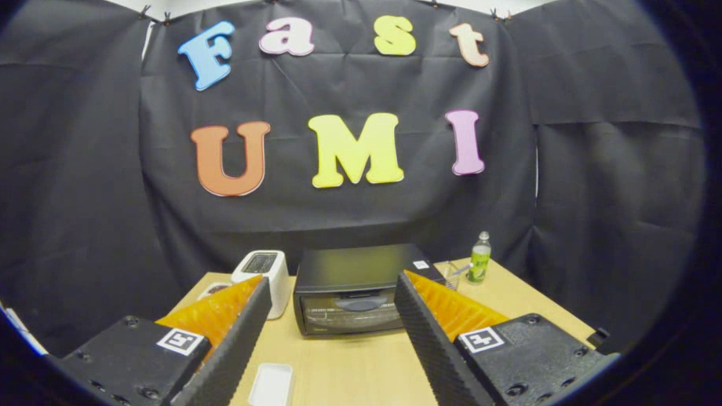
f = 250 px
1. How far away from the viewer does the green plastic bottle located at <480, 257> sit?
approximately 697 mm
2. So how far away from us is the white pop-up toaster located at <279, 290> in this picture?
approximately 601 mm
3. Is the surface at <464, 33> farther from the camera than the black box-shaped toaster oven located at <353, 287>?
yes
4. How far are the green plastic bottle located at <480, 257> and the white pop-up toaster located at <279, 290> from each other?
approximately 585 mm
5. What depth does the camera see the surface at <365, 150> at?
approximately 933 mm
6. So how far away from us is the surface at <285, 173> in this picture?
approximately 885 mm
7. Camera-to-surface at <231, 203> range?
approximately 856 mm
